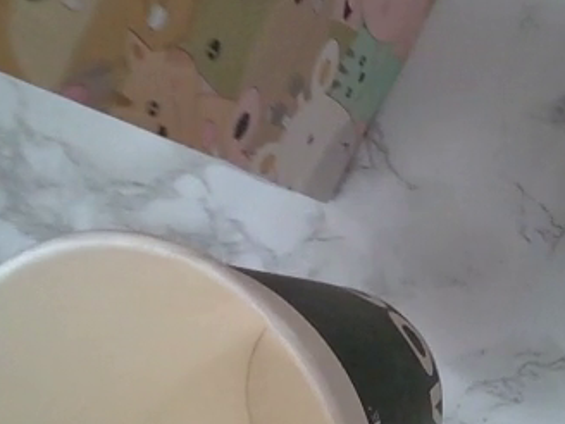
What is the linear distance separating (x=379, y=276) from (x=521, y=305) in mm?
59

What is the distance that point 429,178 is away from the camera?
0.916 feet

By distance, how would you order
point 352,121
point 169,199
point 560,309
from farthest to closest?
point 169,199 > point 352,121 > point 560,309

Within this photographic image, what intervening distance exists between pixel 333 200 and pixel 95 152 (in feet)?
0.429

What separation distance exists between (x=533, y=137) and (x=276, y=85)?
0.360 ft

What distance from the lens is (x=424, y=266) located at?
275 millimetres

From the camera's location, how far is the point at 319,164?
269 mm

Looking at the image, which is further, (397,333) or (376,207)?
(376,207)

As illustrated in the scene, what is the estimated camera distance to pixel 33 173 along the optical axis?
369 mm

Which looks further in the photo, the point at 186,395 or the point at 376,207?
the point at 376,207

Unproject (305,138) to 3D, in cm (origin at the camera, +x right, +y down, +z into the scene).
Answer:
(0.9, -2.6, 25.2)

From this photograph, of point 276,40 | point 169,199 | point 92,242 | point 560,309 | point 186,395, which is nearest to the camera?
point 92,242

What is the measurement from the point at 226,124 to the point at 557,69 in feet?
0.461

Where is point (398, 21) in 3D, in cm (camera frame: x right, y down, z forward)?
(4.6, -7.5, 27.0)

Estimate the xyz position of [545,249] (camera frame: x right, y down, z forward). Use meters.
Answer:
(0.102, 0.014, 0.256)

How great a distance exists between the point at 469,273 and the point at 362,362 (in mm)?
163

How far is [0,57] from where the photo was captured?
0.133 m

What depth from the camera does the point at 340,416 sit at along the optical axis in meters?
0.092

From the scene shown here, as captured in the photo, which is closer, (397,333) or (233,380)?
(397,333)

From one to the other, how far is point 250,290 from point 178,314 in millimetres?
61

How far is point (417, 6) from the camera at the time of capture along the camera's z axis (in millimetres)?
277

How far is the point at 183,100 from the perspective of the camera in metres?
0.185

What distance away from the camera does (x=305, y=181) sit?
266 millimetres
